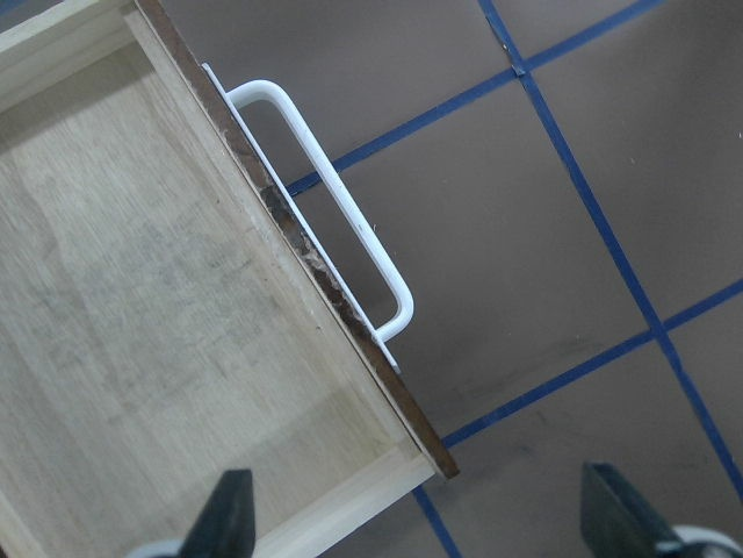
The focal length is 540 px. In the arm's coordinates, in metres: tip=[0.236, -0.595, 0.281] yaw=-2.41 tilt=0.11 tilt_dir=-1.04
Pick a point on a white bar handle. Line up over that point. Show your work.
White bar handle: at (259, 90)
Where the gripper would land: (395, 396)
Gap right in the picture ~ -0.070 m
Gap up in the picture ~ 0.165 m
Picture right, in the arm's axes = (cos(yaw), sin(yaw)) = (cos(-2.41), sin(-2.41)) = (-0.744, -0.668)
Picture up, in the arm's axes = (-sin(yaw), cos(yaw)) = (0.668, -0.744)
Move = gap right * picture right + gap up * picture up = -0.070 * (-0.744, -0.668) + 0.165 * (0.668, -0.744) = (0.162, -0.076) m
Goal = tip + move = (0.236, -0.595) + (0.162, -0.076) = (0.398, -0.671) m
Length of the move = sqrt(0.162**2 + (-0.076)**2) = 0.179 m
Lined up before moving (within 0.02 m)? 0.179 >= 0.02, so no
